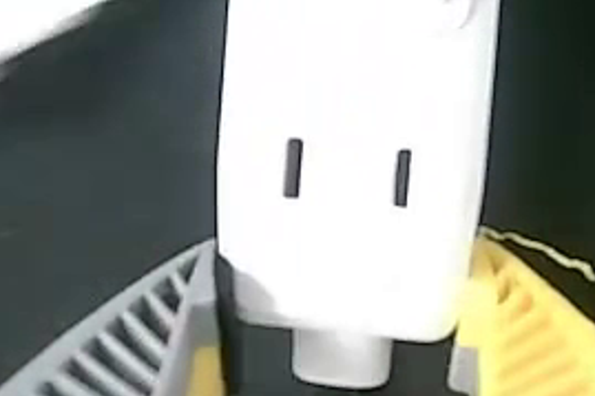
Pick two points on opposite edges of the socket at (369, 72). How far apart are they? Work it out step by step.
Physical size: about 2.8 cm
Edge pixels: (224, 62), (488, 81)
Apparent size = sqrt((488 - 224)^2 + (81 - 62)^2) = 265 px
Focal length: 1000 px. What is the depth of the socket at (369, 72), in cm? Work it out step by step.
Depth = focal length * physical size / apparent size = 1000 * 2.8 / 265 = 10.6 cm
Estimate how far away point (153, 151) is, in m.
0.142
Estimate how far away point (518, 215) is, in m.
0.133
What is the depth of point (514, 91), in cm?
13.2
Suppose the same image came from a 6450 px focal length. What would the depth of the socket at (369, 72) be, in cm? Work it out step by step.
Depth = focal length * physical size / apparent size = 6450 * 2.8 / 265 = 68.2 cm
